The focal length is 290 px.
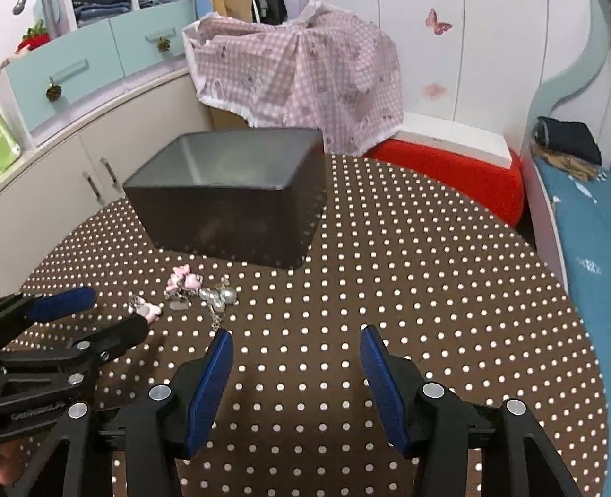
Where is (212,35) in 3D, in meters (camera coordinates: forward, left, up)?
(0.812, 0.322, 0.779)

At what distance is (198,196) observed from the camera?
0.591ft

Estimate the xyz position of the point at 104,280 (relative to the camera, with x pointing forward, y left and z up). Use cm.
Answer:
(21.8, 18.1, -2.7)

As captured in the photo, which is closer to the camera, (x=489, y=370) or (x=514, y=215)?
(x=489, y=370)

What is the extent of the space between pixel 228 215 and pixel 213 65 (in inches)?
35.27

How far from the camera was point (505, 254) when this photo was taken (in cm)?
19.8

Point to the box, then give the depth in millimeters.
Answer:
(233, 197), 173 millimeters

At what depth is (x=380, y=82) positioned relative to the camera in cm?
102.4

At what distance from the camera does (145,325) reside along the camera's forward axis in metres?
0.150

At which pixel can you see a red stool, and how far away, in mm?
(455, 173), 1081 mm

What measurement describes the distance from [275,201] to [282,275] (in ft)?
0.196

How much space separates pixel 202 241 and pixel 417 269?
161 millimetres

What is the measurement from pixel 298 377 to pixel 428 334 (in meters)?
0.082

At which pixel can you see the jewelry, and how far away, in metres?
(204, 294), 0.192 metres

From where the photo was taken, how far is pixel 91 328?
18.1 centimetres

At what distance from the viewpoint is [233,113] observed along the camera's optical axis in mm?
946

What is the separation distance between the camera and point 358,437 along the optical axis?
0.404 ft

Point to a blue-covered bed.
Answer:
(606, 282)

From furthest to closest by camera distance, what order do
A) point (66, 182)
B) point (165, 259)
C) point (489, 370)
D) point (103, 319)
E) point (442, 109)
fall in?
point (442, 109), point (66, 182), point (165, 259), point (103, 319), point (489, 370)

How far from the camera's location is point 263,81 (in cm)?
74.5
